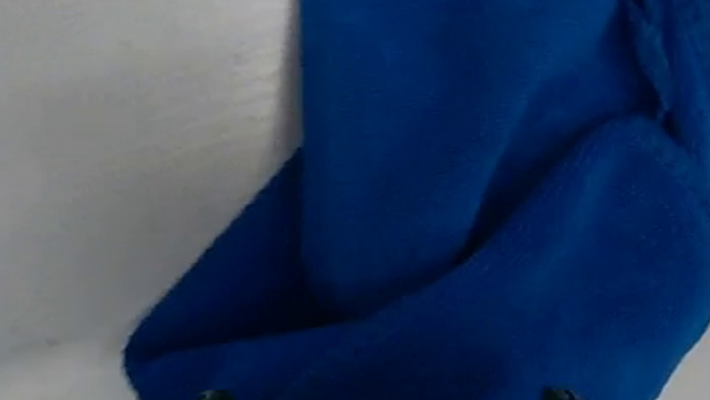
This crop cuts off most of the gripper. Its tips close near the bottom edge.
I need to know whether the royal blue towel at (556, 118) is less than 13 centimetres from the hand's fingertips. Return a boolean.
True
